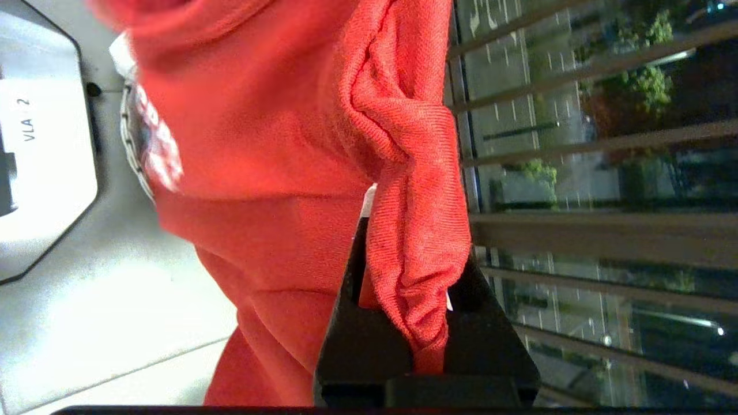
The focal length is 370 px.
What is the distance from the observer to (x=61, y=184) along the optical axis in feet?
1.764

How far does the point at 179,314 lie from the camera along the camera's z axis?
702 millimetres

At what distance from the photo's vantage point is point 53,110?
0.526 meters

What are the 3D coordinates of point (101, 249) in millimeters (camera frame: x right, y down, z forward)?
(-457, 71, 623)

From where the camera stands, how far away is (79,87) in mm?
543

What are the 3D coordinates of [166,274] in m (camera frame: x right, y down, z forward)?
(-0.381, 0.123, 0.687)

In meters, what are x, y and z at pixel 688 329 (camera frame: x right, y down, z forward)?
(0.540, 0.208, 0.631)

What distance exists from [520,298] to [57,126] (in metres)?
0.923

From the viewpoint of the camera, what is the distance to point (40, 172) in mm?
521

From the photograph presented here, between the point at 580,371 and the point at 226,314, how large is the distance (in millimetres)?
746

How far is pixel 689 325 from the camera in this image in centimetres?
62.9

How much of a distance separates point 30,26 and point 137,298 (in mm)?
439

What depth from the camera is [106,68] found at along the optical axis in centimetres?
67.8

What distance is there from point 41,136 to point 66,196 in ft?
0.290

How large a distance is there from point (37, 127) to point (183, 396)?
1.744 ft

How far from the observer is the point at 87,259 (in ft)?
2.005

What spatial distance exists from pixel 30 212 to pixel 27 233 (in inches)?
1.12

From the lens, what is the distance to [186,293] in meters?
0.707
